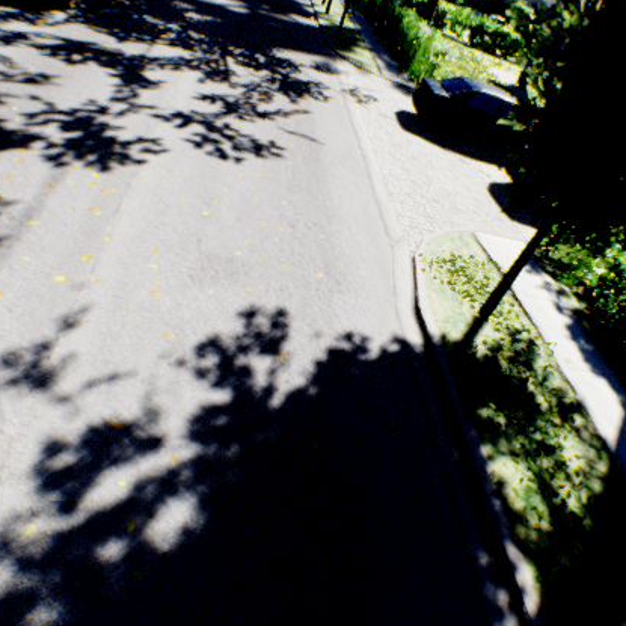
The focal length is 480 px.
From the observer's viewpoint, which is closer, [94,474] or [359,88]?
[94,474]

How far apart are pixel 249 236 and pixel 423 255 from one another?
3.05 m

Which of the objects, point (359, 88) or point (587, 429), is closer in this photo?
point (587, 429)

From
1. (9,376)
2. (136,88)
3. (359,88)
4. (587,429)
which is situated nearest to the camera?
(9,376)

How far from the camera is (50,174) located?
6.93 m

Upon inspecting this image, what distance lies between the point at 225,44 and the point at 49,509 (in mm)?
14114

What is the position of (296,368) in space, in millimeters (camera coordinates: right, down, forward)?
(-174, 620, 5665)

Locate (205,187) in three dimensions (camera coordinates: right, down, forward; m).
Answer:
(-1.73, -2.08, 7.90)

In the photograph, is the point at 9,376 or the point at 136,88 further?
the point at 136,88

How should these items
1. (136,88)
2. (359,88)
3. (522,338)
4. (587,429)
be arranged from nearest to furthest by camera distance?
(587,429) < (522,338) < (136,88) < (359,88)

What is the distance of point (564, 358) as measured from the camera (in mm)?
7277

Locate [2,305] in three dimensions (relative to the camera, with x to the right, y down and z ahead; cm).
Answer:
(-313, -10, 510)

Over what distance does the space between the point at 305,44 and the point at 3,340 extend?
16.5m

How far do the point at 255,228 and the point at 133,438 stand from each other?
3920mm

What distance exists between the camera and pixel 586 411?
652 cm

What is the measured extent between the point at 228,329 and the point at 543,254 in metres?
7.59

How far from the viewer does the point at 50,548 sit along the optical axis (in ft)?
12.2

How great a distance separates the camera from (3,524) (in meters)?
3.74

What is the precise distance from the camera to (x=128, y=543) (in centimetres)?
388

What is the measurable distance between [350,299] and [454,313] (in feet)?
5.48

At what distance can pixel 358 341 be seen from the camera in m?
6.33

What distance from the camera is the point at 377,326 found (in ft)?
21.9

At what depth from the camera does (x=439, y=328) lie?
6.88 meters
